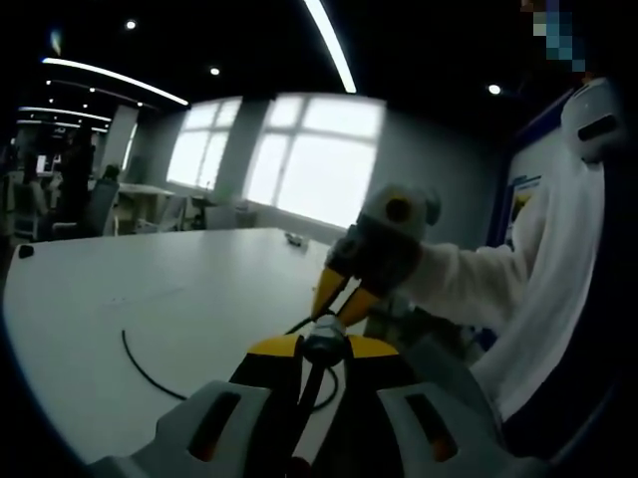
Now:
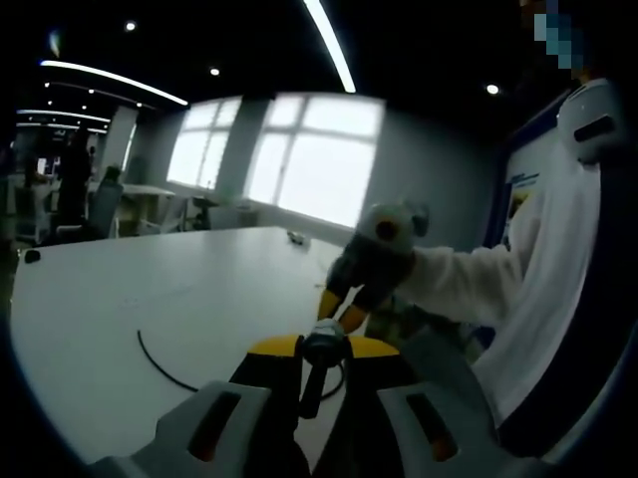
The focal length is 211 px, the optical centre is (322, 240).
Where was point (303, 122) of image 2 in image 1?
[303, 123]
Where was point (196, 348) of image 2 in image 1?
[184, 351]
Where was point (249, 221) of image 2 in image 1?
[247, 222]
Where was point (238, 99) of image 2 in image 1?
[239, 99]
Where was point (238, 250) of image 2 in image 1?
[235, 251]
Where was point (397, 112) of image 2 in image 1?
[398, 113]
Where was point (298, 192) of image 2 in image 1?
[297, 194]
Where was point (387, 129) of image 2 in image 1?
[388, 131]
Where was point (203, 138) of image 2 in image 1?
[203, 139]
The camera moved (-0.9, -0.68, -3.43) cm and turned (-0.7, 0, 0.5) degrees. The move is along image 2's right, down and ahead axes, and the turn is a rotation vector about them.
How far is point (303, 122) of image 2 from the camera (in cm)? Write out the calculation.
Same point in image 1: (303, 123)
Lens distortion: too large to triangulate
Depth by eye ≈ 250.5 cm
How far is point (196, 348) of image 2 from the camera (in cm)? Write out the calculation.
Same point in image 1: (184, 351)
Lens distortion: too large to triangulate
Depth by eye ≈ 37.4 cm
